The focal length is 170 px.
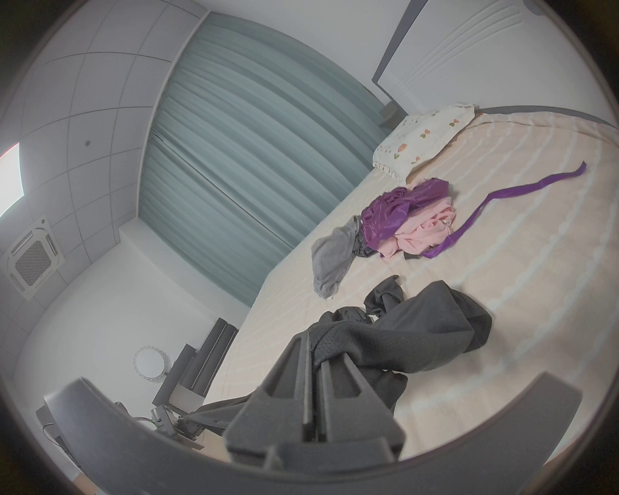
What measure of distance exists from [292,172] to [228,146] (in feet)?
2.44

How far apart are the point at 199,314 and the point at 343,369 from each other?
3.24 meters

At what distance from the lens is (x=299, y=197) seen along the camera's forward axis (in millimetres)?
1650

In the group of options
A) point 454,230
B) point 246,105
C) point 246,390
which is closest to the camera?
point 454,230

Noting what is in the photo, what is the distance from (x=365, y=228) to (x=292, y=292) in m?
0.54

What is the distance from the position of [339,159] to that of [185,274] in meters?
2.83

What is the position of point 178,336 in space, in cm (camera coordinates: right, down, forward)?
(-205.4, 139.1, 200.8)

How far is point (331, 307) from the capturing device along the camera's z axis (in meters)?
0.49

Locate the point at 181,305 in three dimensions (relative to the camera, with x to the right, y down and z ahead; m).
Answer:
(-2.164, 0.977, 2.311)

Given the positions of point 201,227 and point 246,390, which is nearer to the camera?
point 246,390

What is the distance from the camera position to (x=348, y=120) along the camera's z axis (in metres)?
1.20

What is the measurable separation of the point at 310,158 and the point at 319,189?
1.027 feet

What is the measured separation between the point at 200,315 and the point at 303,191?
2.63 m

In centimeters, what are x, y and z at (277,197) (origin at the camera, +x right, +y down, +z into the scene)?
(-32.5, -52.5, 168.4)

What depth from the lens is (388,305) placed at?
289 mm

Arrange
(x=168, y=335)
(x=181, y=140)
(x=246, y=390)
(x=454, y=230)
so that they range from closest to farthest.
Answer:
1. (x=454, y=230)
2. (x=246, y=390)
3. (x=181, y=140)
4. (x=168, y=335)

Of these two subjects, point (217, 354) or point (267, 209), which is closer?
point (267, 209)

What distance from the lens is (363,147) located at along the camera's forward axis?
130.3 cm

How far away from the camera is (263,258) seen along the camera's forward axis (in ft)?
7.11

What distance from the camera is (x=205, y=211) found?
6.298 ft

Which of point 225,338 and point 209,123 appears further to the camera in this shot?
point 225,338

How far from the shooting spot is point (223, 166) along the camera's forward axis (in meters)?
1.57

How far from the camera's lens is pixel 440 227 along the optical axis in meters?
0.29
